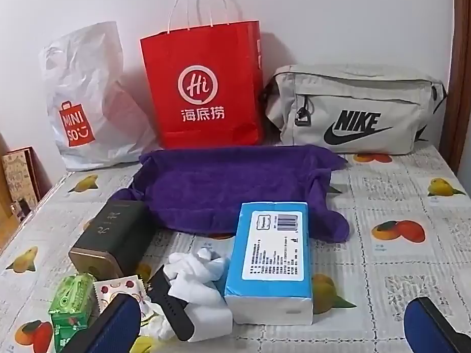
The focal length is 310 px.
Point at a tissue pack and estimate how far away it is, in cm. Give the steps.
Pixel: (270, 264)
Opposite edges: (229, 263), (309, 263)
Size in pixels = 309 - 229 = 80 px
Real size ~ 8.7 cm
Depth = focal length * real size / size in pixels = 310 * 8.7 / 80 = 33.7 cm
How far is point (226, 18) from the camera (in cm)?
61.6
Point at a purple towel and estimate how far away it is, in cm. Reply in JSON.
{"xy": [193, 191], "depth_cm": 55.4}
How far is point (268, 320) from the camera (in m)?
0.326
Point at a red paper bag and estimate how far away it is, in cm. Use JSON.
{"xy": [205, 74], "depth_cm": 57.7}
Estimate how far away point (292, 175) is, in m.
0.565
